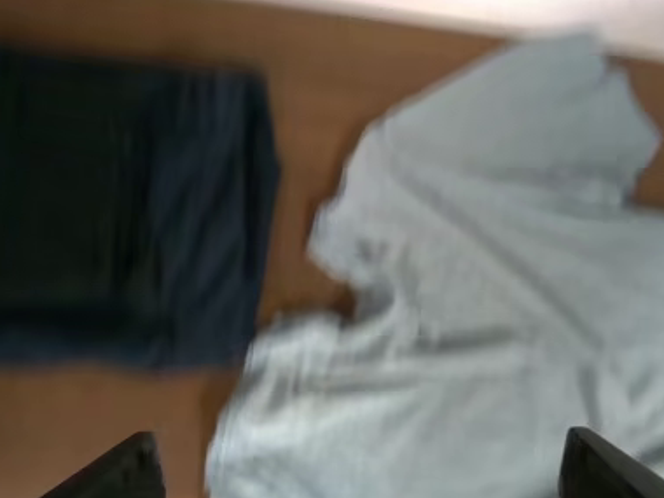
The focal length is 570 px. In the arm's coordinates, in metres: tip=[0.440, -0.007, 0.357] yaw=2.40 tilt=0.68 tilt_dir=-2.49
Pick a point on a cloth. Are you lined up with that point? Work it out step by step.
Cloth: pixel (565, 308)
Spot straight below the gripper: (299, 399)
Offset right in the image ≈ 0.224 m
Offset up in the image ≈ 0.078 m
Image right, in the arm's axes = (cos(yaw), sin(yaw)) = (cos(2.40), sin(2.40)) = (-0.737, 0.675)
Image up, in the arm's axes = (-sin(yaw), cos(yaw)) = (-0.675, -0.737)
Move = offset right * image right + offset up * image up = 0.224 * (-0.737, 0.675) + 0.078 * (-0.675, -0.737) = (-0.218, 0.094) m
New position = tip + move = (0.440, -0.007) + (-0.218, 0.094) = (0.222, 0.087) m
Distance to move = sqrt((-0.218)^2 + 0.094^2) = 0.237 m
Lined up (within 0.02 m)? 0.237 >= 0.02, so no
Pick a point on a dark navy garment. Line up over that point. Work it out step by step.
Dark navy garment: pixel (69, 186)
Spot straight below the gripper: (299, 399)
Offset right in the image ≈ -0.173 m
Offset up in the image ≈ 0.148 m
Image right, in the arm's axes = (cos(yaw), sin(yaw)) = (cos(2.40), sin(2.40)) = (-0.737, 0.675)
Image up, in the arm's axes = (-sin(yaw), cos(yaw)) = (-0.675, -0.737)
Move = offset right * image right + offset up * image up = -0.173 * (-0.737, 0.675) + 0.148 * (-0.675, -0.737) = (0.028, -0.226) m
New position = tip + move = (0.440, -0.007) + (0.028, -0.226) = (0.468, -0.233) m
Distance to move = sqrt(0.028^2 + (-0.226)^2) = 0.228 m
Lined up to begin with (within 0.02 m)? 0.228 >= 0.02, so no
